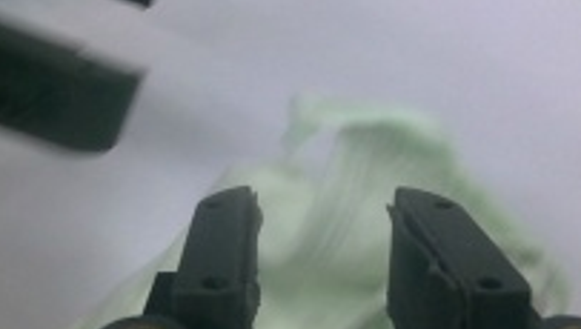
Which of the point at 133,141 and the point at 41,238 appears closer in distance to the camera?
the point at 41,238

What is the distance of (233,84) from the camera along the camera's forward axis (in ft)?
0.803

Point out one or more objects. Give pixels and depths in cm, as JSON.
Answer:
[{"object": "cloth", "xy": [336, 287], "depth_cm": 17.2}]

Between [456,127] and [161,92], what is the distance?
0.370ft

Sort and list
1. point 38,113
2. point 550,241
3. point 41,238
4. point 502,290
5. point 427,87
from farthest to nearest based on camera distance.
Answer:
point 427,87, point 41,238, point 550,241, point 38,113, point 502,290

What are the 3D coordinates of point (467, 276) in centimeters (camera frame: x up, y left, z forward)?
(-1.3, -2.1, 7.3)

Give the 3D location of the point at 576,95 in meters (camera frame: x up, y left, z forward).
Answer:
(0.023, -0.099, 0.220)

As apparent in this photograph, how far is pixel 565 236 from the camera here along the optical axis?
18.4 centimetres

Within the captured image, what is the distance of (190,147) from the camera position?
8.90 inches

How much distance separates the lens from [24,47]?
12.1cm

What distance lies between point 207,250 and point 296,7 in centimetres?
20.3

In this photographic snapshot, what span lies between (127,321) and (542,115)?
182 mm

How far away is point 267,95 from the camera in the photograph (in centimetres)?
23.9

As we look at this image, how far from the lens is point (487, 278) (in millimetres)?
73

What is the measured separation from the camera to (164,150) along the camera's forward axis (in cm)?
22.7

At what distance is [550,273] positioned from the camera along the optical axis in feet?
0.576

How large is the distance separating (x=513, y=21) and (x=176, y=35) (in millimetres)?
138

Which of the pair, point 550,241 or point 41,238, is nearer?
point 550,241
